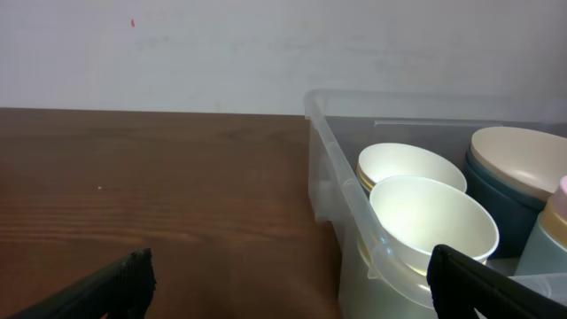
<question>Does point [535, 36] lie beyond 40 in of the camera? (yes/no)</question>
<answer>No.</answer>
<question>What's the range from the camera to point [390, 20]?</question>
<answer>Roughly 53.2 cm.</answer>
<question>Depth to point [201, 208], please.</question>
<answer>Roughly 35.7 cm.</answer>
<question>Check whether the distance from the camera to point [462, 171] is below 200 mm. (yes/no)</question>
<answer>No.</answer>
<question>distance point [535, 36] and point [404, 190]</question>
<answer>Roughly 60.6 cm.</answer>
